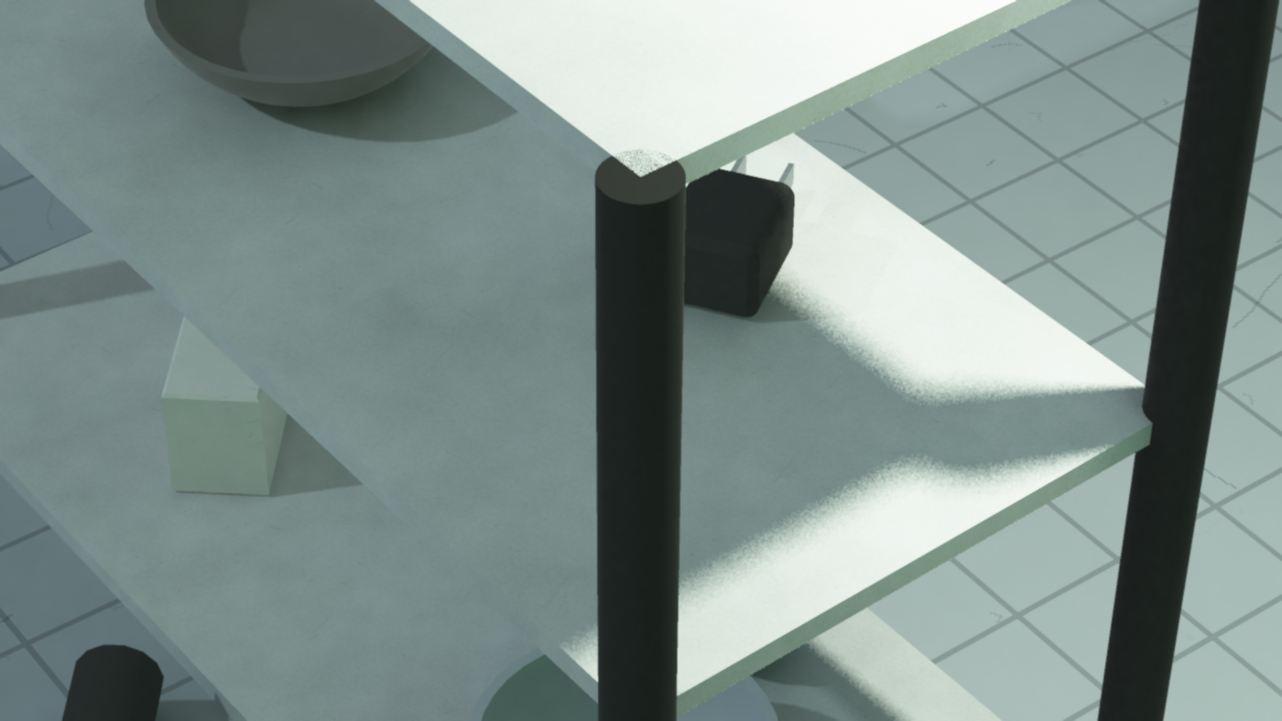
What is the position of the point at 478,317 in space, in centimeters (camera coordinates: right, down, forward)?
(-4.0, -1.1, 77.8)

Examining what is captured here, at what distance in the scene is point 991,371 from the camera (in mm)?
763

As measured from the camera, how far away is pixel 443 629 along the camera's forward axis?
898 mm

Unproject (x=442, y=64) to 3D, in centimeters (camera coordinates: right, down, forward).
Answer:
(-5.4, -8.0, 86.0)

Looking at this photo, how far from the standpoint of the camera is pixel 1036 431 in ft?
2.448

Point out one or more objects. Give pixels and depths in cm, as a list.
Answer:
- plug (736, 238): 76.6 cm

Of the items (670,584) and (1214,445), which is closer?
(670,584)

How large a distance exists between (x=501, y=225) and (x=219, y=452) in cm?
16.4

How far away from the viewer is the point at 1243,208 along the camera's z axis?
0.708 m

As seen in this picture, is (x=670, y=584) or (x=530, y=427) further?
(x=530, y=427)

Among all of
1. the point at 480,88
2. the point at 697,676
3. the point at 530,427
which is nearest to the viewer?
the point at 697,676

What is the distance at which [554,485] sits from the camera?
2.399 feet

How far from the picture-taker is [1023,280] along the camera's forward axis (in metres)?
1.031

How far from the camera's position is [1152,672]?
0.799 meters

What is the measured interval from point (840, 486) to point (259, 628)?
0.761 feet

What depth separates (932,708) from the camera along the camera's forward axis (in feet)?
2.872

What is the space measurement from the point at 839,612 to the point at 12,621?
30.5 cm

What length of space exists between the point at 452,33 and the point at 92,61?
268 millimetres
